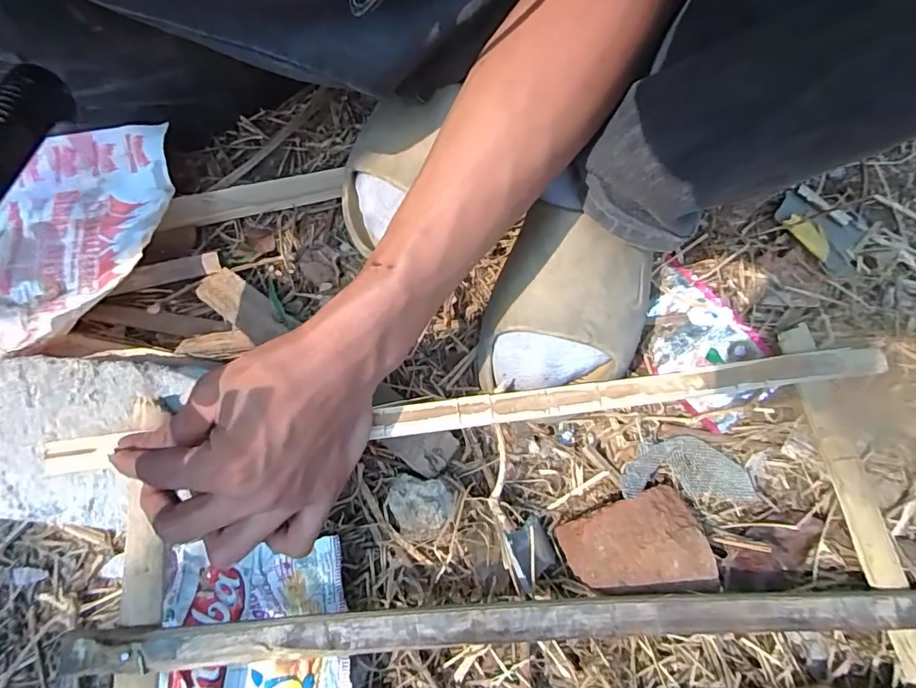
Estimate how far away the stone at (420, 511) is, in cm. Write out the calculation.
Opposite edges: (385, 504), (454, 504)
Physical size ≈ 4.5 cm
Size in the image = 454 − 385 = 69 px
Focal length ≈ 500 px
Depth = focal length × physical size / size in the image = 500 × 4.5 / 69 = 32.6 cm
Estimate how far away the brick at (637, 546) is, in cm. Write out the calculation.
Opposite edges: (556, 538), (707, 538)
Physical size ≈ 9.5 cm
Size in the image = 707 − 556 = 151 px
Depth = focal length × physical size / size in the image = 500 × 9.5 / 151 = 31.5 cm
